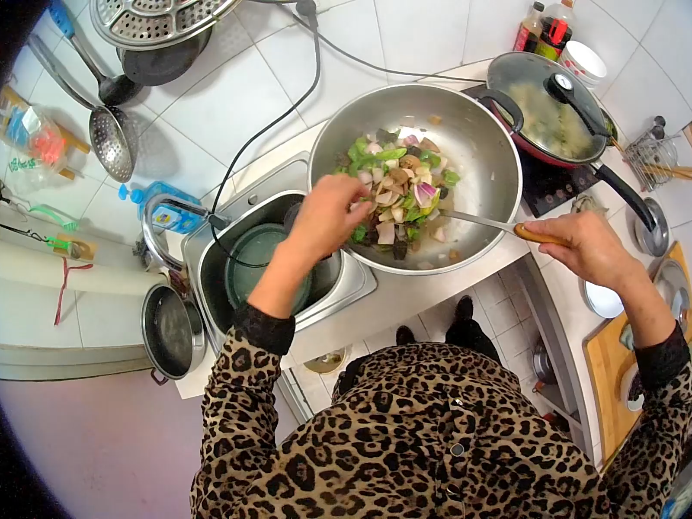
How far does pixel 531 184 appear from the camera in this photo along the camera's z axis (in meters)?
0.46

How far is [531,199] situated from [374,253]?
37.0 centimetres

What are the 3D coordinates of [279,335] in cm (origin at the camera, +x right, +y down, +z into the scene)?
(-8.2, 9.2, 30.9)

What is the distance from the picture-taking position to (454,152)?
475 mm

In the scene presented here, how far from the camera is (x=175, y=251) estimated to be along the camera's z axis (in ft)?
2.44

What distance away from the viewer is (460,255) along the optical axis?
433mm

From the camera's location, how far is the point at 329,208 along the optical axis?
12.35 inches

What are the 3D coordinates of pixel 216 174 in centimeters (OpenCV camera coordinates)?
(-38.8, -24.2, 69.1)

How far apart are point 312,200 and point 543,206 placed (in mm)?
475

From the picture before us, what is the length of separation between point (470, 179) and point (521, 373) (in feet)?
3.99

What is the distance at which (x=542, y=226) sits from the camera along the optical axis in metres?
0.26

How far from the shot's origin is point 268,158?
0.69m

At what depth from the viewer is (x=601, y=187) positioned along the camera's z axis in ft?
1.46

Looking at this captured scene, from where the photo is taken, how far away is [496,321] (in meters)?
1.20

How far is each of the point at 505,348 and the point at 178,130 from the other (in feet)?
5.19

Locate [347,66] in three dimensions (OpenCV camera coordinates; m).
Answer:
(-0.010, -0.458, 0.513)
